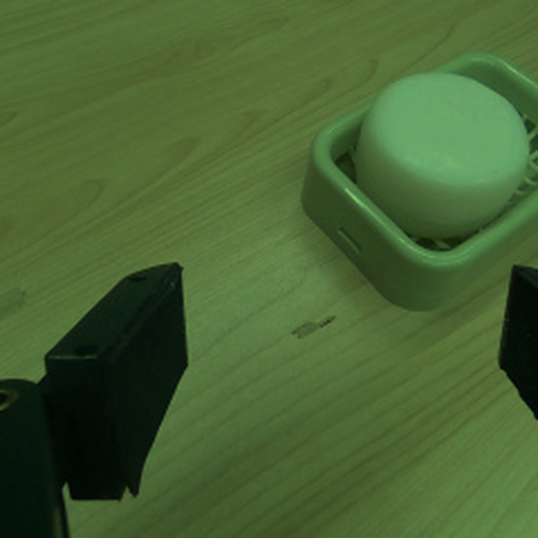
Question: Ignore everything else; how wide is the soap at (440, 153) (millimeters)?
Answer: 66 mm.

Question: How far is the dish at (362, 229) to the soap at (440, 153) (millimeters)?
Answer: 41 mm.

